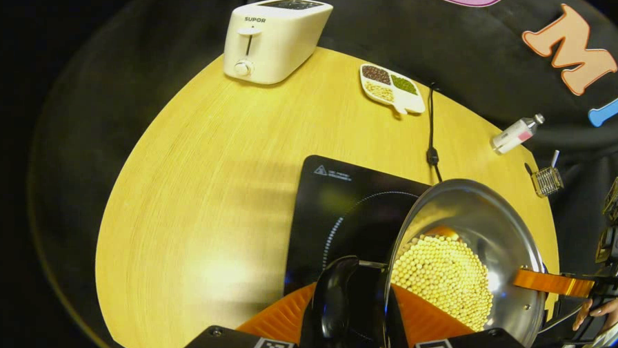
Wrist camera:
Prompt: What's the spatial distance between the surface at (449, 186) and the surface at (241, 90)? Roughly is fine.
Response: about 36 cm

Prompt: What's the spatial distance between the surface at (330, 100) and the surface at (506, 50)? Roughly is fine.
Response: about 51 cm

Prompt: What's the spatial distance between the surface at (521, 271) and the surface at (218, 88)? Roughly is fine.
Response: about 57 cm

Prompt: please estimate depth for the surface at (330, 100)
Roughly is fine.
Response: about 39 cm

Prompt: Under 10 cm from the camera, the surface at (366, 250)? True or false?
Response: false

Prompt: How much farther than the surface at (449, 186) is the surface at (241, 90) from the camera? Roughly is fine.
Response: about 18 cm

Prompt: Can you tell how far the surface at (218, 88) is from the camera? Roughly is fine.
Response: about 34 cm

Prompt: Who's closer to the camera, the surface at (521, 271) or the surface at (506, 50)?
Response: the surface at (521, 271)

